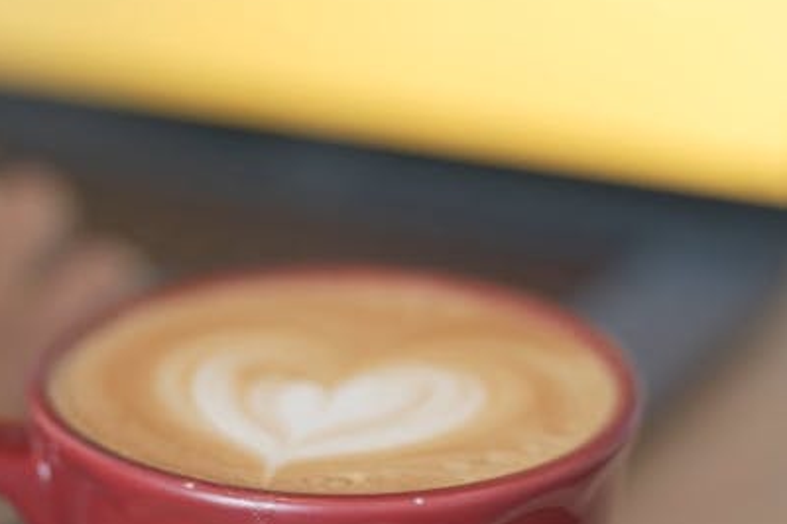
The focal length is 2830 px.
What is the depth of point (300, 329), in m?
0.479
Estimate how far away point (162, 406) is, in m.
0.444
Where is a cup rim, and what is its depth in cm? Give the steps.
Position in the image: (347, 505)
Edge pixels: (28, 404), (636, 416)
Apparent size = √((636 − 28)² + (416 − 404)²) = 608 px
Physical size ≈ 8.9 cm
Distance from the camera = focal length × physical size / apparent size = 2830 × 8.9 / 608 = 41.4 cm
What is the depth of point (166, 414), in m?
0.442
